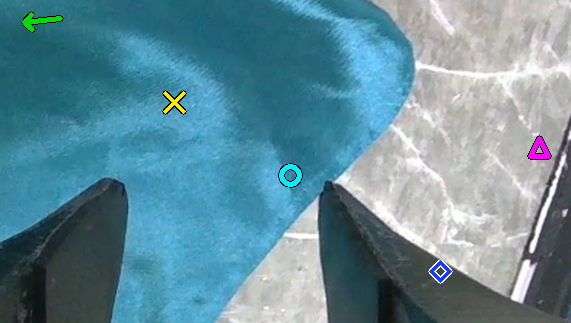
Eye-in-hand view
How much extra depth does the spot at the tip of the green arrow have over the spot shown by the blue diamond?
80 millimetres

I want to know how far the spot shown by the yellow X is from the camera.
201 millimetres

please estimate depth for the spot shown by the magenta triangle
331 millimetres

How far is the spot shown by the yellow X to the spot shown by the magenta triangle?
211 millimetres

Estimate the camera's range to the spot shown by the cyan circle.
227 millimetres

